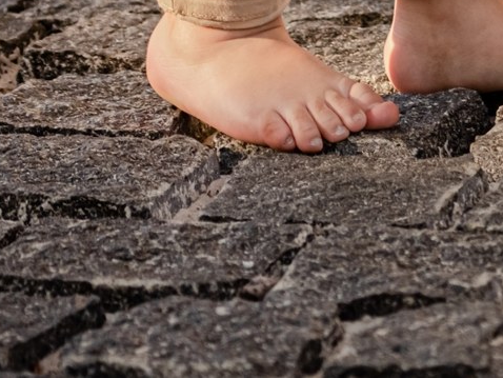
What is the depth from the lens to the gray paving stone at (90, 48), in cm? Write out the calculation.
Edge pixels: (23, 50), (148, 39)
True span parallel to the image plane ≈ 22.2 cm
Span in the image = √((148 - 23)² + (50 - 39)²) = 125 px
Focal length ≈ 1540 px
Depth = focal length × true span / span in the image = 1540 × 22.2 / 125 = 273.5 cm
